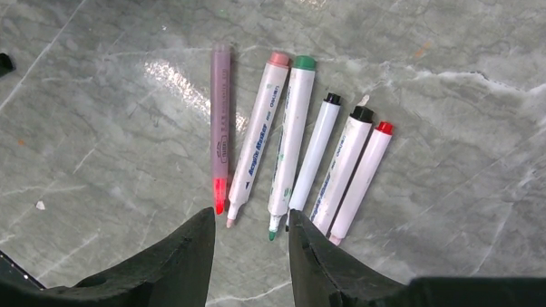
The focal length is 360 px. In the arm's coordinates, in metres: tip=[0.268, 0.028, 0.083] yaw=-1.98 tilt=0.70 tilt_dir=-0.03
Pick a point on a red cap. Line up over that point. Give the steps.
Red cap: at (385, 128)
Where the gripper would land: (287, 180)
Offset right in the picture ≈ 0.052 m
Offset up in the picture ≈ 0.033 m
Picture right, in the arm's axes = (cos(yaw), sin(yaw)) = (cos(-1.98), sin(-1.98)) = (-0.398, -0.917)
Picture up, in the arm's axes = (-sin(yaw), cos(yaw)) = (0.917, -0.398)
Move = offset right × picture right + offset up × picture up = 0.052 × (-0.398, -0.917) + 0.033 × (0.917, -0.398) = (0.010, -0.061) m
New position = tip + move = (0.268, 0.028) + (0.010, -0.061) = (0.278, -0.033) m
Length of the move = √(0.010² + (-0.061)²) = 0.062 m
Lined up to begin with (within 0.02 m)? 0.062 ≥ 0.02, so no
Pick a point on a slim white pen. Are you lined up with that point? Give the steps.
Slim white pen: at (275, 75)
Where the gripper would land: (287, 180)
Offset right in the picture ≈ -0.007 m
Offset up in the picture ≈ 0.059 m
Picture right, in the arm's axes = (cos(yaw), sin(yaw)) = (cos(-1.98), sin(-1.98)) = (-0.398, -0.917)
Picture up, in the arm's axes = (-sin(yaw), cos(yaw)) = (0.917, -0.398)
Move = offset right × picture right + offset up × picture up = -0.007 × (-0.398, -0.917) + 0.059 × (0.917, -0.398) = (0.057, -0.017) m
New position = tip + move = (0.268, 0.028) + (0.057, -0.017) = (0.325, 0.011) m
Length of the move = √(0.057² + (-0.017)²) = 0.059 m
Lined up (within 0.02 m)? 0.059 ≥ 0.02, so no
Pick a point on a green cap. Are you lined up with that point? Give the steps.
Green cap: at (305, 62)
Where the gripper would land: (287, 180)
Offset right in the picture ≈ 0.009 m
Offset up in the picture ≈ 0.066 m
Picture right, in the arm's axes = (cos(yaw), sin(yaw)) = (cos(-1.98), sin(-1.98)) = (-0.398, -0.917)
Picture up, in the arm's axes = (-sin(yaw), cos(yaw)) = (0.917, -0.398)
Move = offset right × picture right + offset up × picture up = 0.009 × (-0.398, -0.917) + 0.066 × (0.917, -0.398) = (0.057, -0.035) m
New position = tip + move = (0.268, 0.028) + (0.057, -0.035) = (0.325, -0.007) m
Length of the move = √(0.057² + (-0.035)²) = 0.067 m
Lined up (within 0.02 m)? 0.067 ≥ 0.02, so no
